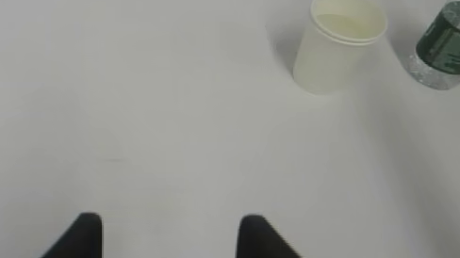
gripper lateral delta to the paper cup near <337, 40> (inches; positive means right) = 6
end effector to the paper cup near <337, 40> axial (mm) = 305
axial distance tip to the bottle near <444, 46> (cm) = 36
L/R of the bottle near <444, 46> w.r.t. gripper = right
